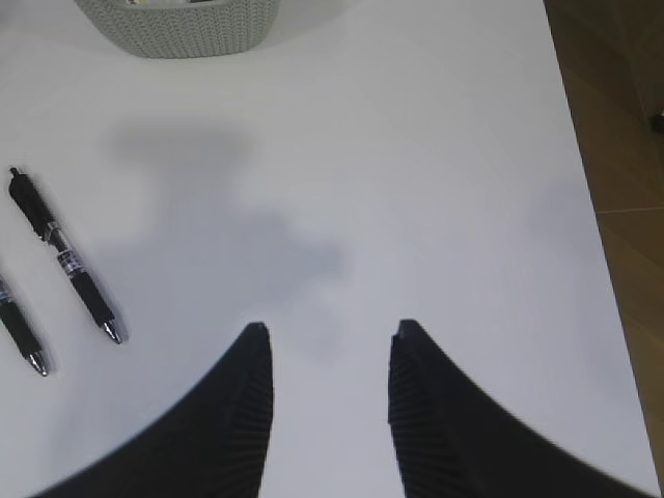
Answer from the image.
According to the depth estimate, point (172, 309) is 35.1 centimeters from the camera.
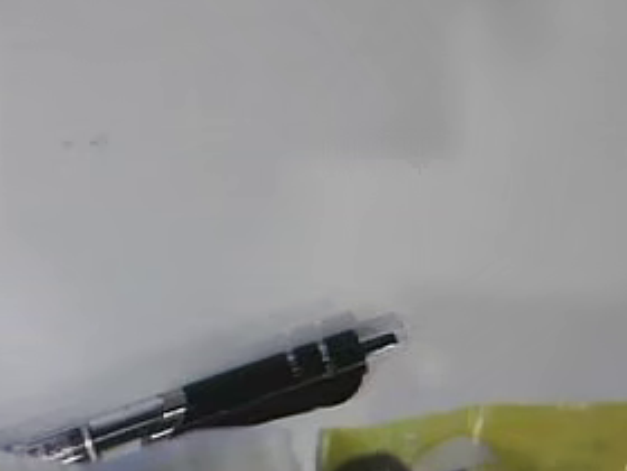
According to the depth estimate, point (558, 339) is 27.3 centimeters from the camera.
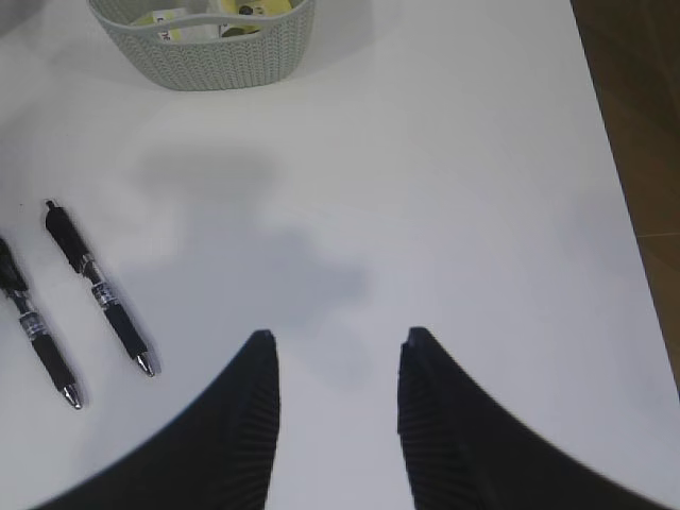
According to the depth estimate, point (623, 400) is 35.9 centimeters from the camera.
